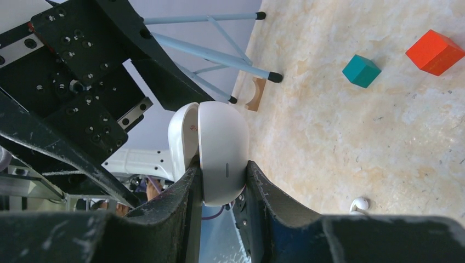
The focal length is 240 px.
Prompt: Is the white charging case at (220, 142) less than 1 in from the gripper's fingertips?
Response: Nope

